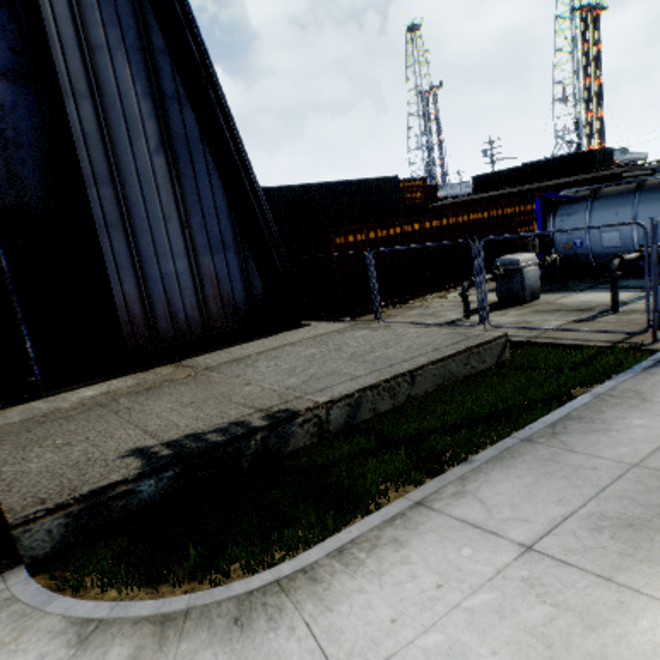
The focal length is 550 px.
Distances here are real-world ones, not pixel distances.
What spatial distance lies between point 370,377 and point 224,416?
7.68 feet

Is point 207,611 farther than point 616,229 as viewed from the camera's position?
No

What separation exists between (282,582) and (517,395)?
5044mm

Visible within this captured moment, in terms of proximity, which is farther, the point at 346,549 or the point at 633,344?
the point at 633,344

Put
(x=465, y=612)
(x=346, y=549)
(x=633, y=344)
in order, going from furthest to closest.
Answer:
1. (x=633, y=344)
2. (x=346, y=549)
3. (x=465, y=612)

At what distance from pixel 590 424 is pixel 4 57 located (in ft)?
39.3

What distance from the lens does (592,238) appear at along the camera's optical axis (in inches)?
709

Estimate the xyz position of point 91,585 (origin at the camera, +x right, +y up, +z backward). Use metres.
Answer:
(-2.29, -2.48, -5.21)

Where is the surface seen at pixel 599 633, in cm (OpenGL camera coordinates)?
(176, -199, -340)

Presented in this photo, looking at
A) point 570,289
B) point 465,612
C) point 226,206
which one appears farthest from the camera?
point 570,289

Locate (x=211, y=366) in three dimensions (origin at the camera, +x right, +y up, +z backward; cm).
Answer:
(-246, -81, -1147)

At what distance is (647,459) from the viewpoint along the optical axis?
5.55 metres

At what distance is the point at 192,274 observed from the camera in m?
13.1

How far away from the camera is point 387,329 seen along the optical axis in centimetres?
1244

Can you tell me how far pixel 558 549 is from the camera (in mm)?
4322

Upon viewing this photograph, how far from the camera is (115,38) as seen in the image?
1199 cm

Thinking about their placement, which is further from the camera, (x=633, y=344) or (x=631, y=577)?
(x=633, y=344)

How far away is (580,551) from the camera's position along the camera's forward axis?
425 centimetres

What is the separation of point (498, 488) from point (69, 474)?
16.3 feet

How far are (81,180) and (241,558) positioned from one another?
29.9ft

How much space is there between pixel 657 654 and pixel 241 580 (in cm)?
315

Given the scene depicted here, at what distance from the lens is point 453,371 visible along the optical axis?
9329 millimetres

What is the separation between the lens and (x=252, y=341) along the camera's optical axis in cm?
1368
